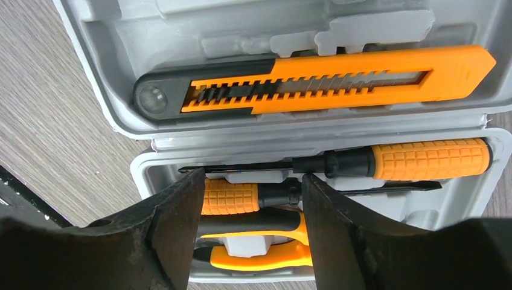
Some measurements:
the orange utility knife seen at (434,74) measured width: 2 cm
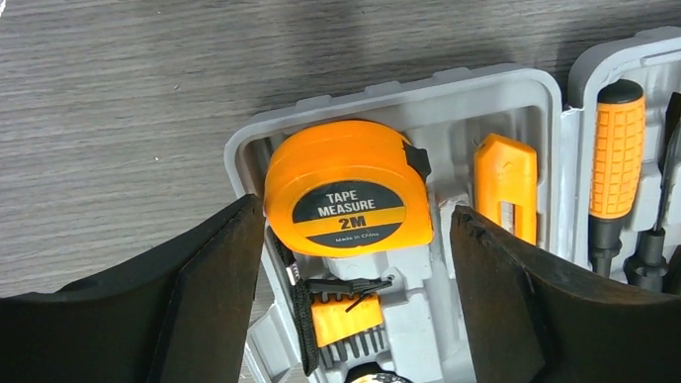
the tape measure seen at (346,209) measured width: 5 cm
